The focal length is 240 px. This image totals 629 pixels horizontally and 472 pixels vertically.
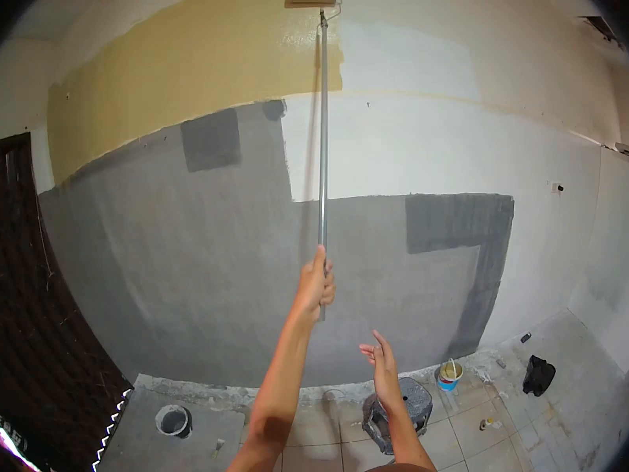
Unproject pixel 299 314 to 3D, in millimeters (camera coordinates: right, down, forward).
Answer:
(-26, 135, 401)

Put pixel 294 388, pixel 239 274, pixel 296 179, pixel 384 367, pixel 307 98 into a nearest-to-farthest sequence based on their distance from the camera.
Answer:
pixel 294 388
pixel 384 367
pixel 307 98
pixel 296 179
pixel 239 274

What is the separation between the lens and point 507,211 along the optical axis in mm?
1117

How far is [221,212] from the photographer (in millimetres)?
1138

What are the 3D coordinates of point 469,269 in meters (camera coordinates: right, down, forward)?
(0.965, 0.202, 1.276)

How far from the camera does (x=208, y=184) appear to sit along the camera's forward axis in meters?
1.081

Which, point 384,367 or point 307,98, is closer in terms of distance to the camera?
point 384,367

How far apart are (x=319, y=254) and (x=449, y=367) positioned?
1728mm

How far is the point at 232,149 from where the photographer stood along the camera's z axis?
40.11 inches

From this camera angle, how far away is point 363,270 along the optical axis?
50.72 inches

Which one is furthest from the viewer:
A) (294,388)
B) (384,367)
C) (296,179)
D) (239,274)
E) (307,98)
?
(239,274)

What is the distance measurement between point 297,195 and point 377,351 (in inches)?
32.14

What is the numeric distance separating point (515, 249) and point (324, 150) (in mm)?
1531

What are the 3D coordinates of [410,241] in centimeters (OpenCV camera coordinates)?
(50.8, 2.6, 120.8)

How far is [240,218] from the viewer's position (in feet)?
3.762

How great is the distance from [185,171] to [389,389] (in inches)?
46.99

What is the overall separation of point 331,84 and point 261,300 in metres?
1.204

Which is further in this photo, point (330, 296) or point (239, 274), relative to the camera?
point (239, 274)

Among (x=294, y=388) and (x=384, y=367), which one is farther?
(x=384, y=367)

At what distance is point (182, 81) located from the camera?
1.367 metres

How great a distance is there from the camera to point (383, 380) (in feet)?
1.289

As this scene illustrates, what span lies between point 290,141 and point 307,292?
0.786 meters

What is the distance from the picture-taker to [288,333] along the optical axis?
390mm
